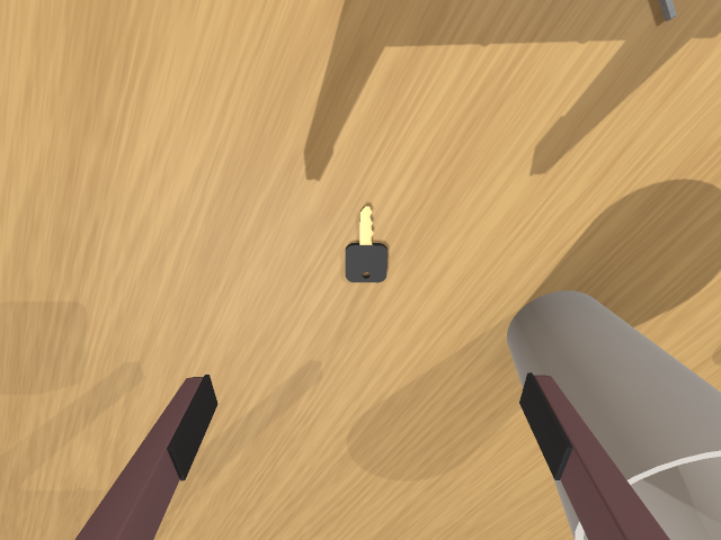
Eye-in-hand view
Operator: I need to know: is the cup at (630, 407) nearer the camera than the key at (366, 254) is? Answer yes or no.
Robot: yes
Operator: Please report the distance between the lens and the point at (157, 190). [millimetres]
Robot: Maybe 173 mm.
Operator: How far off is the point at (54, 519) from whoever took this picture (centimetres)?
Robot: That's 31.1 cm.
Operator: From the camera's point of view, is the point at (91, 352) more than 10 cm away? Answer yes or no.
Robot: yes
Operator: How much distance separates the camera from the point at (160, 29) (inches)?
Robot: Looks like 5.6 in.
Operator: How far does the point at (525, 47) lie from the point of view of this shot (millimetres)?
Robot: Maybe 145 mm.
